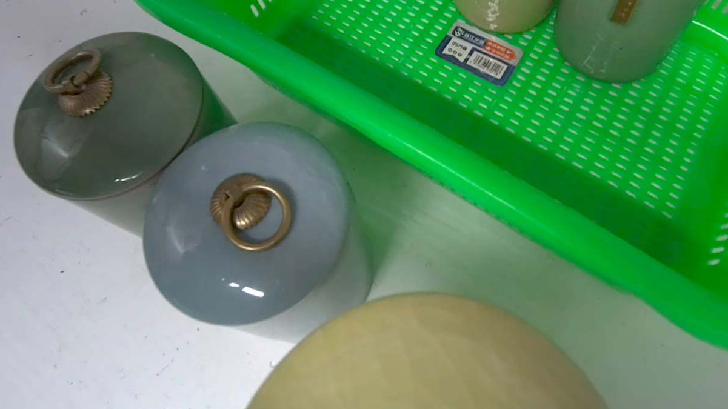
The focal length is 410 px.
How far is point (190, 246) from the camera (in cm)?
15.0
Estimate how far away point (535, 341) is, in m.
0.082
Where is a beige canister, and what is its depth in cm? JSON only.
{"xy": [424, 395], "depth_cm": 7.3}
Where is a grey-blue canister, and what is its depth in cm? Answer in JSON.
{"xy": [248, 225], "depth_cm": 14.8}
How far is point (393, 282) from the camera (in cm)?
23.6
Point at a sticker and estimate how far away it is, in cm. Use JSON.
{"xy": [487, 53], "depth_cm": 28.7}
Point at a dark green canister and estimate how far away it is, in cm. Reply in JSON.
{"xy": [108, 119], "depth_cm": 16.7}
